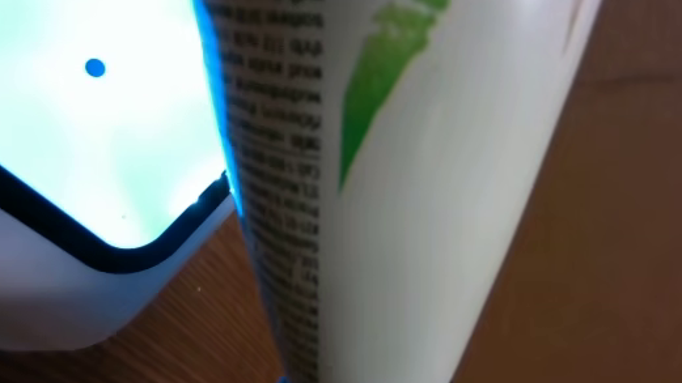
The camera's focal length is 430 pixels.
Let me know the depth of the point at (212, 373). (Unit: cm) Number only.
21.3

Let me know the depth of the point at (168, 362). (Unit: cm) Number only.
19.3

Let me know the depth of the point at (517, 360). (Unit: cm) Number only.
33.9

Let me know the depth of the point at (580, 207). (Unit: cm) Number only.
21.5

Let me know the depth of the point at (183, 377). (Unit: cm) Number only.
19.9

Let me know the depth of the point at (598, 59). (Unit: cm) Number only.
16.4

